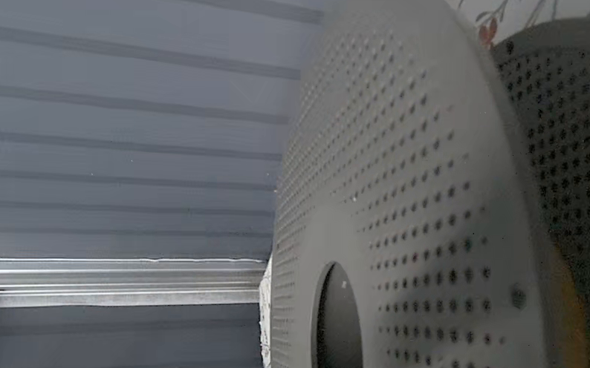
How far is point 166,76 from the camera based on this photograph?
431 millimetres

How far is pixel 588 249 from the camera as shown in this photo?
0.13 metres

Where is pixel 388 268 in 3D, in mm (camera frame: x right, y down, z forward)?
(22, 18, 111)

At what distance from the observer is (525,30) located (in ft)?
0.55

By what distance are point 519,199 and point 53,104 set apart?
0.44 metres

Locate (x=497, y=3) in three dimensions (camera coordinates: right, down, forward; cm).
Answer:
(7.4, -6.0, 18.6)

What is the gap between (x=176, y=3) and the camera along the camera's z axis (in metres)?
0.38

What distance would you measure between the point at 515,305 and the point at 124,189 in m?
0.54

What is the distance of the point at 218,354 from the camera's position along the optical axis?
2.272ft

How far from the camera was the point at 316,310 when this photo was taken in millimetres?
172

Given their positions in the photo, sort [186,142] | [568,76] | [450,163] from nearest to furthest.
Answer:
[450,163] < [568,76] < [186,142]

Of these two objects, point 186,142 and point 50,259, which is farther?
point 50,259

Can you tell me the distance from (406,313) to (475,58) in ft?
0.16

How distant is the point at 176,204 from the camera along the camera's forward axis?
1.941 feet

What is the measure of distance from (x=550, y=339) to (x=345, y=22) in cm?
11.2

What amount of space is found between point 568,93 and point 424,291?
87mm

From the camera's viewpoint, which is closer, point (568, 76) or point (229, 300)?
point (568, 76)

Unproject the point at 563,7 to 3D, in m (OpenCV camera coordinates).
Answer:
(0.082, -0.049, 0.151)

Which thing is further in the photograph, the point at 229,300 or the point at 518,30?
the point at 229,300

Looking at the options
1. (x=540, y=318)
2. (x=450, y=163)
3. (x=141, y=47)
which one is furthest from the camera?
(x=141, y=47)

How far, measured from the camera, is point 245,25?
0.39 m

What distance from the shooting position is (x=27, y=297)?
26.66 inches

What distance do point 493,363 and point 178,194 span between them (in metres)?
0.53
